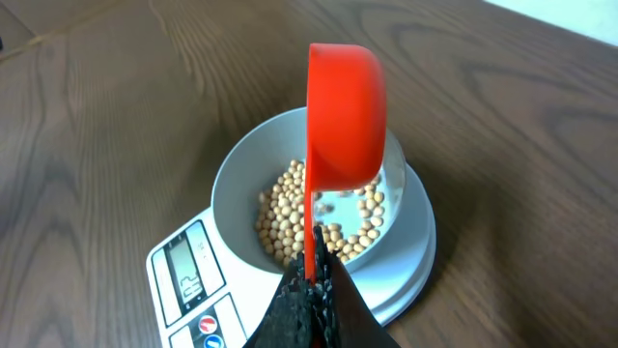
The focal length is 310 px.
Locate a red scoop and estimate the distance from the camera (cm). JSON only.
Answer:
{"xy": [345, 115], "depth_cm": 10.3}

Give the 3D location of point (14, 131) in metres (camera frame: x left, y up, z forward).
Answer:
(0.467, 0.065, 0.496)

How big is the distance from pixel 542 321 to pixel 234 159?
218 millimetres

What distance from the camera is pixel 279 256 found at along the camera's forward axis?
0.20m

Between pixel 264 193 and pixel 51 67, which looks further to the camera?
pixel 51 67

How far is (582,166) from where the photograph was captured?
0.23m

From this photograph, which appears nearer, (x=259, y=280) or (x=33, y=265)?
(x=259, y=280)

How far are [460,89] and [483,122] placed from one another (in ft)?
0.16

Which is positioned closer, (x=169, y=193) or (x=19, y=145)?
(x=169, y=193)

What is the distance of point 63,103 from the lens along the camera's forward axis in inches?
19.98

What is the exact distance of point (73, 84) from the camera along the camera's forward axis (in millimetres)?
541

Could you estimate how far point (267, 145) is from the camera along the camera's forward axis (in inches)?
9.09

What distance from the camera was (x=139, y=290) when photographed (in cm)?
27.1

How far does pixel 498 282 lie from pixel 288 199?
151mm

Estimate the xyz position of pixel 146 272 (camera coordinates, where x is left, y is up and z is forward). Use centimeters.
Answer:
(14.4, -9.0, 28.0)

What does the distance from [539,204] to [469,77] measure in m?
0.15

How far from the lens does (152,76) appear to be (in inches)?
19.03

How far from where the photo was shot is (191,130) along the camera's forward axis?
0.38 meters
